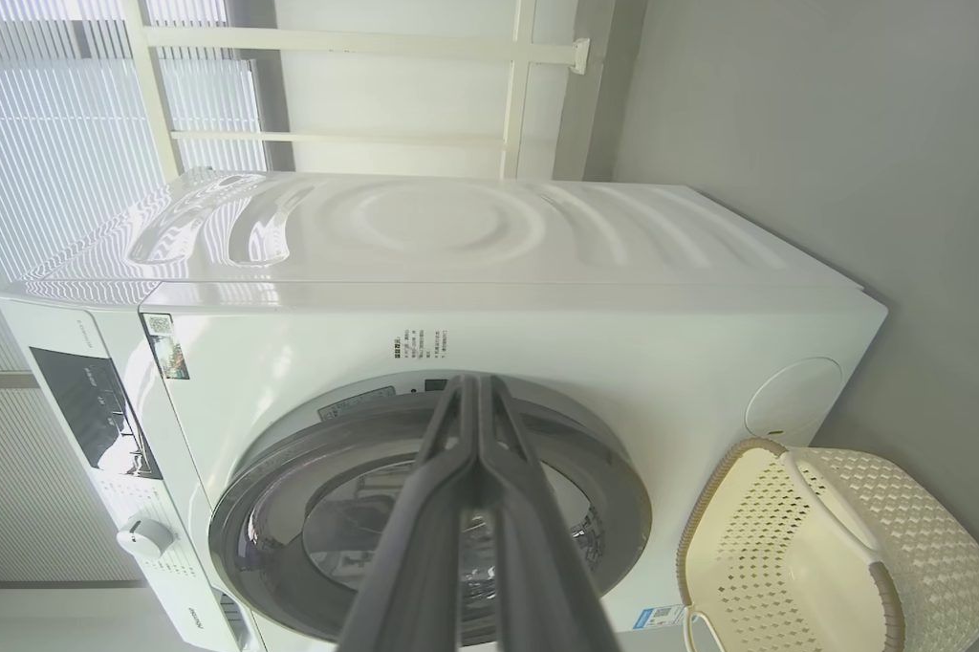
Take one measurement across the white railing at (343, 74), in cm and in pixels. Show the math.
True span ≈ 93.1 cm
Endpoints: (137, 74), (528, 74)
Span in pixels = 528 - 137 = 391 px
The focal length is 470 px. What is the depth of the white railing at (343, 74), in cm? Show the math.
Depth = focal length × true span / span in pixels = 470 × 93.1 / 391 = 111.9 cm
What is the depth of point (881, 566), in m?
0.339
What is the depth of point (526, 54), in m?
1.128
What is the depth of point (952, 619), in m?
0.338
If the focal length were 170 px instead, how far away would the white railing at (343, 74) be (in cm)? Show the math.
Depth = focal length × true span / span in pixels = 170 × 93.1 / 391 = 40.5 cm
